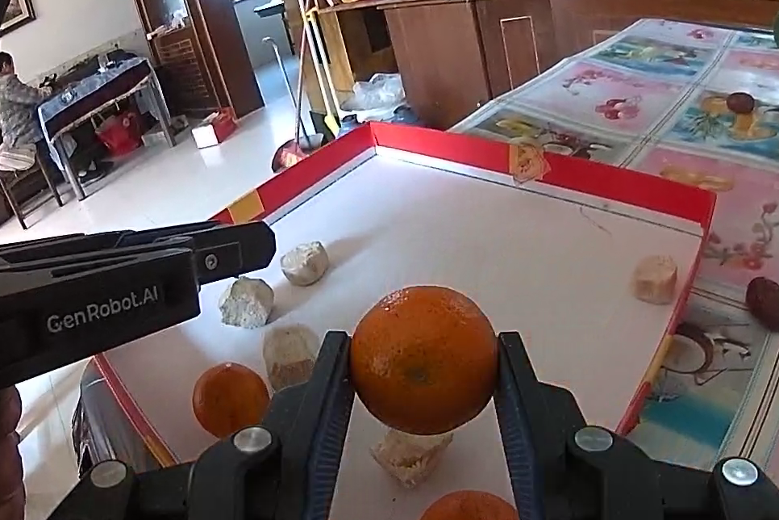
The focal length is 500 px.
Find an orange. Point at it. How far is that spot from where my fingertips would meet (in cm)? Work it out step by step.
Where the fingertips would meet: pixel (426, 353), depth: about 12.9 cm
Orange: pixel (421, 356), depth: about 10.3 cm
Ahead = object depth - fingertip depth = 10.3 - 12.9 = -2.6 cm
Right of the fingertips: about -0.1 cm
Down from the fingertips: about -0.7 cm
Distance = sqrt(ahead^2 + right^2 + down^2) = sqrt((-2.6)^2 + (-0.1)^2 + (-0.7)^2) = 2.7 cm
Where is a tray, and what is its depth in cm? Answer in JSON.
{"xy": [403, 207], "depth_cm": 32.1}
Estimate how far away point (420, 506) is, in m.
0.152
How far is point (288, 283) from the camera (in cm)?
27.2
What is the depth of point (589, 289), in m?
0.230
